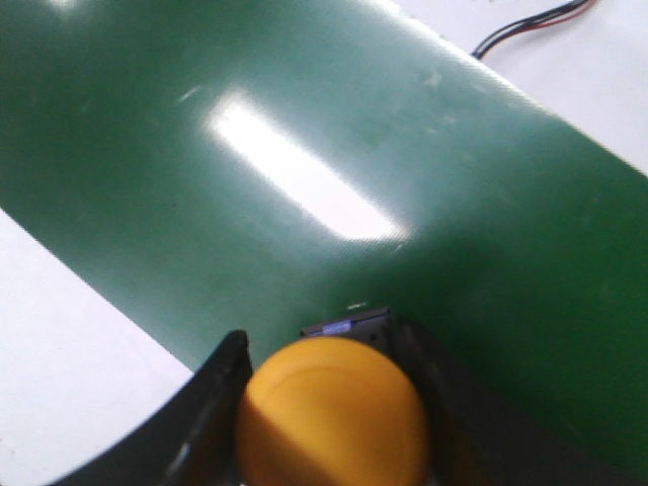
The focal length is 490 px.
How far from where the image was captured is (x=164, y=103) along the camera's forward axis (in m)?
0.18

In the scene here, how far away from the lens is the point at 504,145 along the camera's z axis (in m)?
0.17

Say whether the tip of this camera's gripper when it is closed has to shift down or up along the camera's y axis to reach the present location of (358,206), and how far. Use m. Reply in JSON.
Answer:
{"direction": "up", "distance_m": 0.041}

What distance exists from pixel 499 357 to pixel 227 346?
0.10 meters

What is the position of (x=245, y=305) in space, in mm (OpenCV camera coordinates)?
(-30, 27, 180)

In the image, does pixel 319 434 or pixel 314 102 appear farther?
pixel 314 102

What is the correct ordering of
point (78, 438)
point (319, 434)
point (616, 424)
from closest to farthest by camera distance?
point (319, 434) < point (616, 424) < point (78, 438)

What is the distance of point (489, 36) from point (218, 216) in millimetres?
145

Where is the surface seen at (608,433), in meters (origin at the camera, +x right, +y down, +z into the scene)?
(0.091, 0.066, 0.163)

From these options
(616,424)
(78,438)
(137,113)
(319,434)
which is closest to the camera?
(319,434)

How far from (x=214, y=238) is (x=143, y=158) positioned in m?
0.04

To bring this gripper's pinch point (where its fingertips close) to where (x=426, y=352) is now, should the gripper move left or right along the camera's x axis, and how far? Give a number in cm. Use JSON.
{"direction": "right", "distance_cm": 1.9}

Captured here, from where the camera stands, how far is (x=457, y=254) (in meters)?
0.17

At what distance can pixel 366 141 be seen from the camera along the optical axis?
17.5cm

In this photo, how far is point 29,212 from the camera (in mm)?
191

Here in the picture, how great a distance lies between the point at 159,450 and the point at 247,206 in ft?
0.39

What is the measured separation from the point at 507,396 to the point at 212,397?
0.386 ft

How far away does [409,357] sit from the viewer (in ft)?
0.33

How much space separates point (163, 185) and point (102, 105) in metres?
0.04

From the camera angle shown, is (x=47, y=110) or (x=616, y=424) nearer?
(x=616, y=424)

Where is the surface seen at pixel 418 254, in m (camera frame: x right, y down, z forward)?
(0.032, 0.008, 0.172)

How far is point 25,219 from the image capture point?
0.629 feet

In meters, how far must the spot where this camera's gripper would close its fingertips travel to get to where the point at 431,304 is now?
0.06

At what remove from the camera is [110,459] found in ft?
0.22

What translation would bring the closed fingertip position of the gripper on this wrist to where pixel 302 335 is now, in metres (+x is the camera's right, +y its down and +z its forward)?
(-0.008, -0.003, 0.023)

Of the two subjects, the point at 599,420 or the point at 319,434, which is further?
the point at 599,420

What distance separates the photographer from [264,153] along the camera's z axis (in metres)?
0.18
